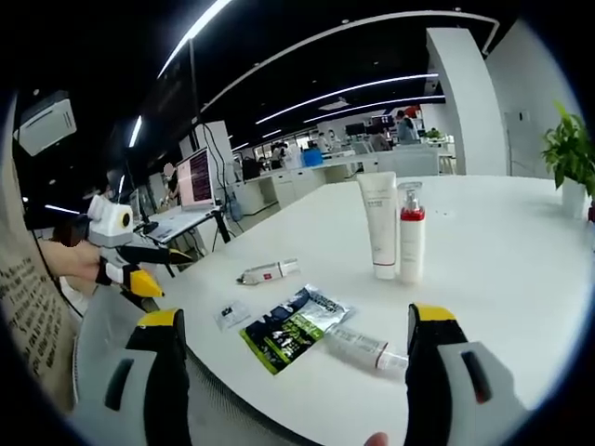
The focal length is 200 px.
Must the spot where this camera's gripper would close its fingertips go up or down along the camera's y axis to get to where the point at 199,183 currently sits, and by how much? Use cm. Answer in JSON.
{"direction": "up", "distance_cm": 21.2}

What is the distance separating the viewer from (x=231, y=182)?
392.2 cm

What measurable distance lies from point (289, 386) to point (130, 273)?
235 millimetres

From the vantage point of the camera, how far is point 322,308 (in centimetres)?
29.3

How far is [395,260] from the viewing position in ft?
0.99

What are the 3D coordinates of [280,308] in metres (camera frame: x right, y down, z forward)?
(-0.027, 0.151, 0.317)

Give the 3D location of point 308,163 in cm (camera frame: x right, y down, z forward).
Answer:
(19.8, -93.9, 300.1)

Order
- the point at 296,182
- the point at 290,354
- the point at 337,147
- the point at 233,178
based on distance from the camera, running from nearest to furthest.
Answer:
the point at 290,354, the point at 296,182, the point at 233,178, the point at 337,147

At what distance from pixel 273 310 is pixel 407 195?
0.939 ft

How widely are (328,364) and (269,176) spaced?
321.6cm

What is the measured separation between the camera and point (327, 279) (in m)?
0.37

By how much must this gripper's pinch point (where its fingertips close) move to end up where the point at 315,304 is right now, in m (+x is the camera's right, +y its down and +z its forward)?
(0.022, 0.082, 0.178)

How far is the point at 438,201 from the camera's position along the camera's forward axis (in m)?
0.56

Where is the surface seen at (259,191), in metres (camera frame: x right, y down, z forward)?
(-0.735, -0.626, 3.950)

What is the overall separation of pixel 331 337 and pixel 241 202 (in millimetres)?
3900

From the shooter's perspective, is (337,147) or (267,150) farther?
(267,150)

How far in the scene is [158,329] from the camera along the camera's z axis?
0.219ft

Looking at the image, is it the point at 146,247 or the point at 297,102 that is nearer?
the point at 146,247

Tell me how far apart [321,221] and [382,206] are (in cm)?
39.7

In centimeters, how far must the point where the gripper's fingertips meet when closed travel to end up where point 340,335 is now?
12.3

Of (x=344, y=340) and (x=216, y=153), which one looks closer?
(x=344, y=340)

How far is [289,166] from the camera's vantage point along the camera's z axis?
10.301 feet

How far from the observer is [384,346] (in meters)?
0.17

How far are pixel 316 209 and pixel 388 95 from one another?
19.277 ft

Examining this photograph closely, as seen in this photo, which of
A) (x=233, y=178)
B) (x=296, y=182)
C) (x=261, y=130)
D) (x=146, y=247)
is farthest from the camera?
(x=261, y=130)

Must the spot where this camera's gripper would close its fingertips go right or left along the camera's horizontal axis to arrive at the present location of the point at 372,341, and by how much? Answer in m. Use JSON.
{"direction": "right", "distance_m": 0.077}

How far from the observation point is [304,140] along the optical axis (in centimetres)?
544.8
